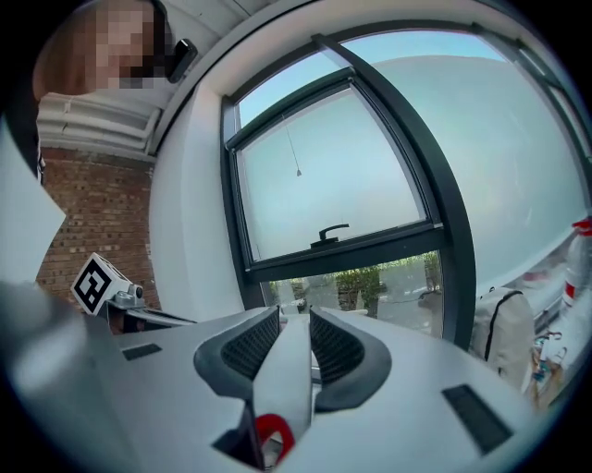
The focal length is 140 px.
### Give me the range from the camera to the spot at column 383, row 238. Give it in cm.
41.8 cm

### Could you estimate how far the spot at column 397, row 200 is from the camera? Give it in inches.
17.5 in

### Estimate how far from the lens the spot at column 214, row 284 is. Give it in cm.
57.4 cm

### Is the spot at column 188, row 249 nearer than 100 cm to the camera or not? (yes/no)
Yes

